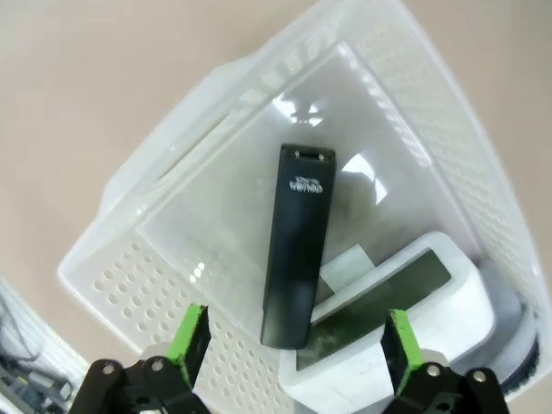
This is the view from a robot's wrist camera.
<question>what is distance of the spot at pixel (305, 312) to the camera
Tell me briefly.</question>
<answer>Roughly 193 millimetres.</answer>
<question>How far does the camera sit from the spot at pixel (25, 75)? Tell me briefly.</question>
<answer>That's 194 millimetres.</answer>
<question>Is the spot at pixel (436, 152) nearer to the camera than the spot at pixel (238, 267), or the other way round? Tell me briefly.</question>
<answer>The spot at pixel (436, 152), by the look of it.</answer>
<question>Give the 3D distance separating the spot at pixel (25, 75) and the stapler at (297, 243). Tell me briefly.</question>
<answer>The distance is about 248 millimetres.</answer>
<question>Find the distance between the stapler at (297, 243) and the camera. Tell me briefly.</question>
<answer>The camera is 179 millimetres from the stapler at (297, 243).</answer>
